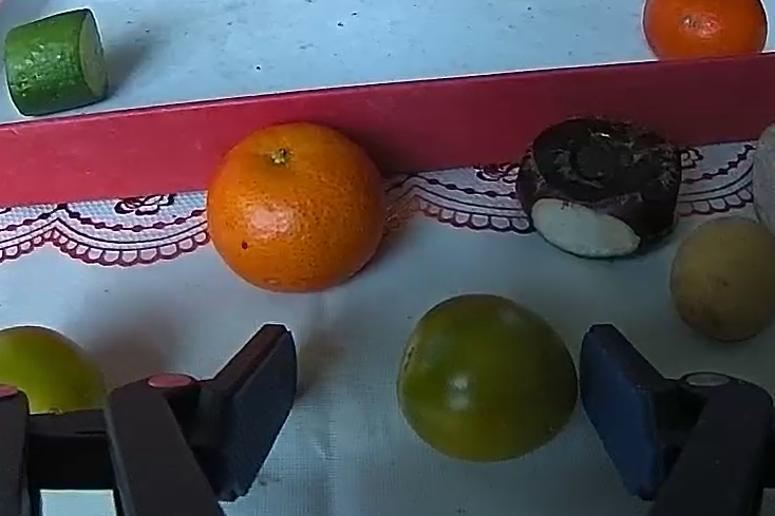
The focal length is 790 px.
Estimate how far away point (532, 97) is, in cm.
20.7
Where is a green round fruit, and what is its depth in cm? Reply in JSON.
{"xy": [485, 371], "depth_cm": 14.0}
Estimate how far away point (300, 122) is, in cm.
19.4
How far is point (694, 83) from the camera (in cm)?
21.3
